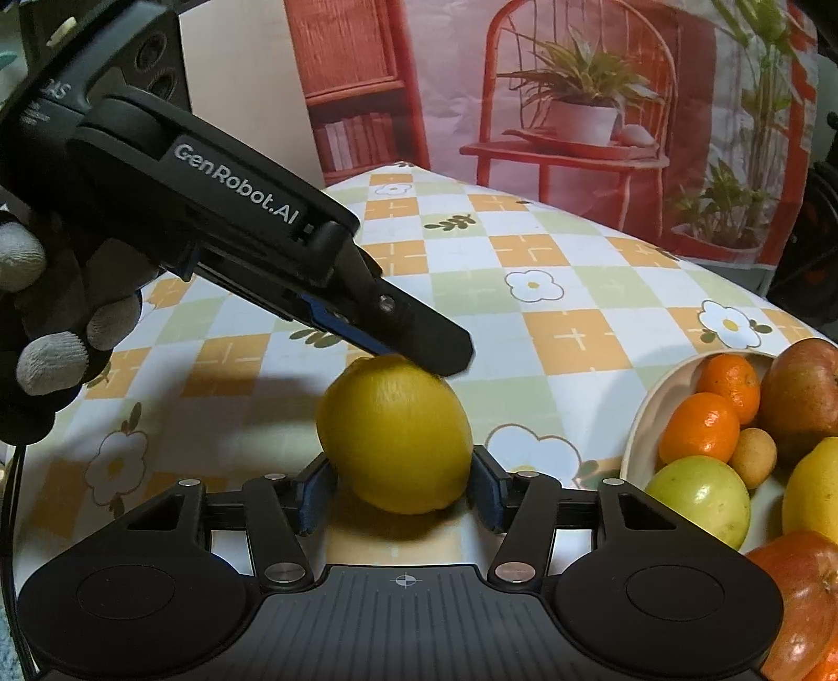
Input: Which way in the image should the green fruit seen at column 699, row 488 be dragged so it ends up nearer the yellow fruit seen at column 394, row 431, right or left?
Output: left
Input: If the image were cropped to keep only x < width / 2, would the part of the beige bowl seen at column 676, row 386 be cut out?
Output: yes
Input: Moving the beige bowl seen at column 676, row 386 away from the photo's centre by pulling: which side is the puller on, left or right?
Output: right
